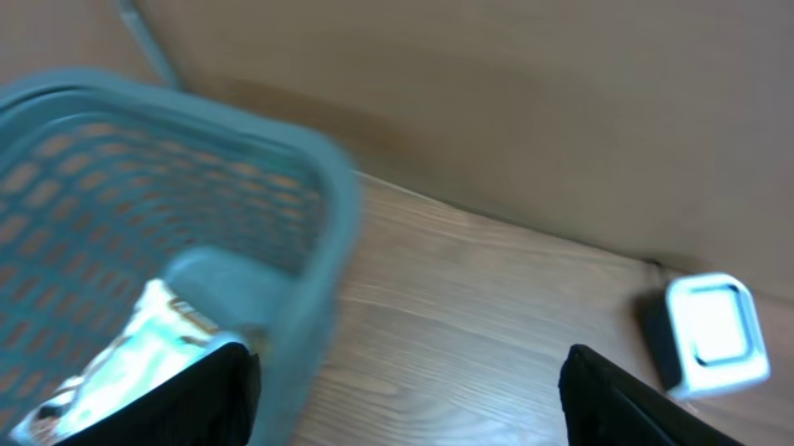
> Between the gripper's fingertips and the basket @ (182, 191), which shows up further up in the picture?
The basket @ (182, 191) is further up in the picture.
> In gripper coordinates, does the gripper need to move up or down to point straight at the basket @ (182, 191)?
It's down in the gripper's frame.
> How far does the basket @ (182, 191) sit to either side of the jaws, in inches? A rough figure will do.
Close to 8 inches to the left.
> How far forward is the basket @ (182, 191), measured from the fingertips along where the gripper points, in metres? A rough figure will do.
0.30 metres from the fingertips.
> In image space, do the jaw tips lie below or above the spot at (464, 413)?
The jaw tips appear above the spot at (464, 413) in the camera image.
